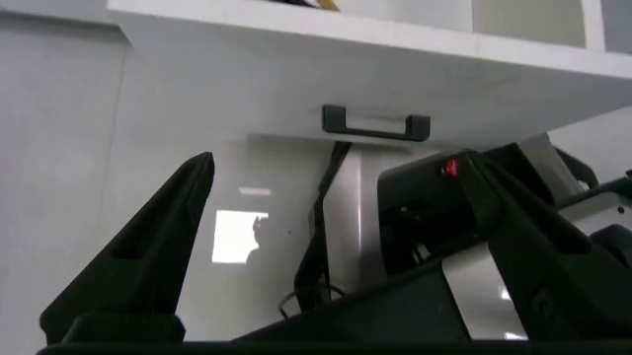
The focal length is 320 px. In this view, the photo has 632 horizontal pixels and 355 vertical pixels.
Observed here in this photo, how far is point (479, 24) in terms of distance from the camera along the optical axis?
15.45 inches

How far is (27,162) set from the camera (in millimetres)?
610

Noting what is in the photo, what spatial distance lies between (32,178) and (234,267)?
41.7 cm

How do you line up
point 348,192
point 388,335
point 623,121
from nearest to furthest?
point 388,335 → point 348,192 → point 623,121

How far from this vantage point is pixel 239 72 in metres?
0.226

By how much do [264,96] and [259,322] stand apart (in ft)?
1.875

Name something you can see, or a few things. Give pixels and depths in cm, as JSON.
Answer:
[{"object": "black handle", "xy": [419, 127], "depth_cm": 29.7}]

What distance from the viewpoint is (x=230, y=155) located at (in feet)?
2.190

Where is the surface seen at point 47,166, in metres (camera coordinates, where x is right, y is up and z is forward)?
(-0.507, 0.028, 0.615)

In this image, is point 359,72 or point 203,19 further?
point 359,72

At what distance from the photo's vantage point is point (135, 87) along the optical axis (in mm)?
643

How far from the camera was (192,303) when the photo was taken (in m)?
0.668

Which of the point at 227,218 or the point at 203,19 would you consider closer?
the point at 203,19

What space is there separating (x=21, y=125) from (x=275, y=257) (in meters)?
0.549

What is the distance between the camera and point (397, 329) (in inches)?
10.46

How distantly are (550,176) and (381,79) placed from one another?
0.510 metres

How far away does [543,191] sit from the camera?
0.583m

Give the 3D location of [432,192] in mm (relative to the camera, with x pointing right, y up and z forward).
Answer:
(201, -20, 548)
